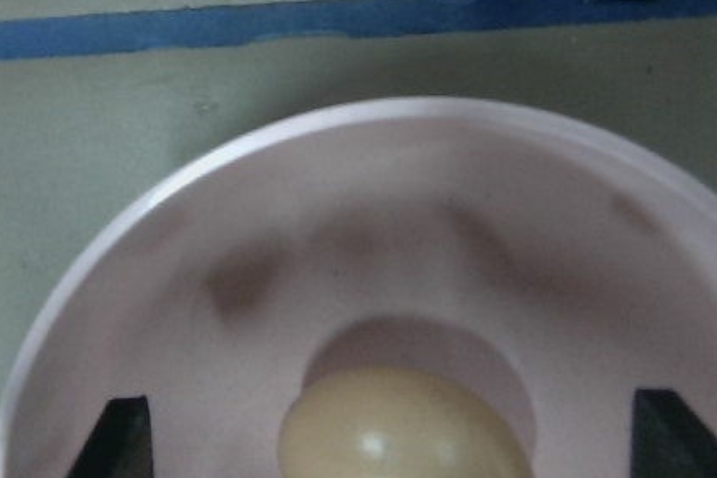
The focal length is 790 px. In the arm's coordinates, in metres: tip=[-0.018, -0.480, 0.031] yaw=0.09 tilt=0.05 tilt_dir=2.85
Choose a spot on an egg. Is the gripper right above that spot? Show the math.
Egg: pixel (405, 461)
Where the gripper would land: (383, 396)
Gap right in the image ~ 0.004 m
Gap up in the image ~ -0.011 m
Image right, in the arm's axes = (cos(yaw), sin(yaw)) = (cos(0.09), sin(0.09)) = (0.996, 0.090)
Image up, in the arm's axes = (-sin(yaw), cos(yaw)) = (-0.090, 0.996)
Move = gap right * image right + gap up * image up = 0.004 * (0.996, 0.090) + (-0.011) * (-0.090, 0.996) = (0.005, -0.011) m
Target = tip + move = (-0.018, -0.480) + (0.005, -0.011) = (-0.013, -0.491) m
Length of the move = sqrt(0.005**2 + (-0.011)**2) = 0.012 m
Lined up (within 0.02 m)? 0.012 < 0.02, so yes
